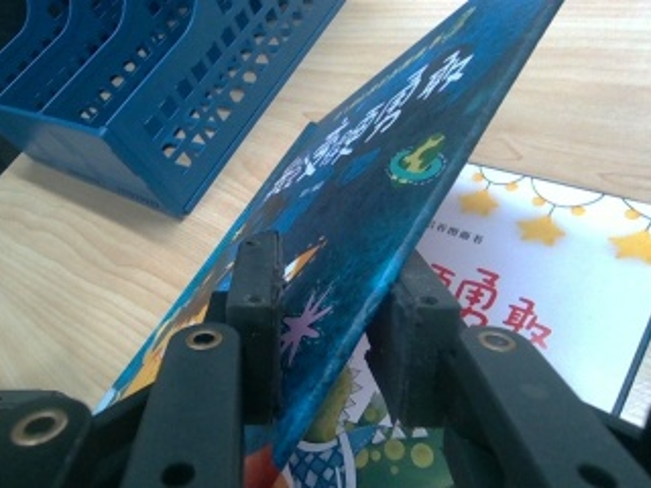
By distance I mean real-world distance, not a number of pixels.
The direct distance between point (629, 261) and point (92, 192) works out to 38.2 cm.
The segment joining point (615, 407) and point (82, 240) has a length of 35.4 cm.
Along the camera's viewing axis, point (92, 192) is 37.3 cm out.
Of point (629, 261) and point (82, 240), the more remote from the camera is point (82, 240).
